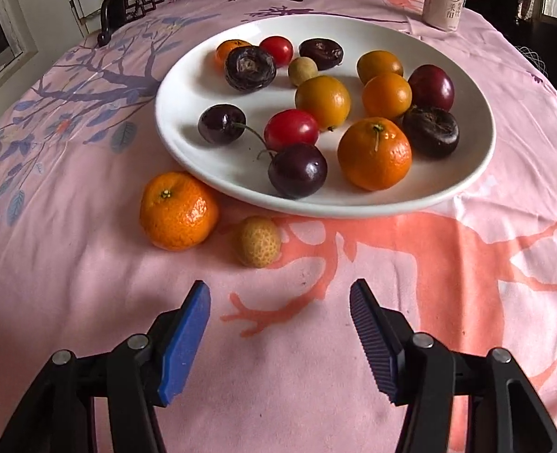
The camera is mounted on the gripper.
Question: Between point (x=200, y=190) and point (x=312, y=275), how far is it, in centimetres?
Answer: About 7.1 centimetres.

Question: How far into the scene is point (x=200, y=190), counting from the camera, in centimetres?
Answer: About 14.0 centimetres from the camera.

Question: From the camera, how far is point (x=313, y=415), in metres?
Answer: I'd say 0.108 metres.

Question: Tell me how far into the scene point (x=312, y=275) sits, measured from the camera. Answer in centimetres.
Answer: Close to 14.4 centimetres.

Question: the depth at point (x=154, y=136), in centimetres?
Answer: I'd say 20.7 centimetres.

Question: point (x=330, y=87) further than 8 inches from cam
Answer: no

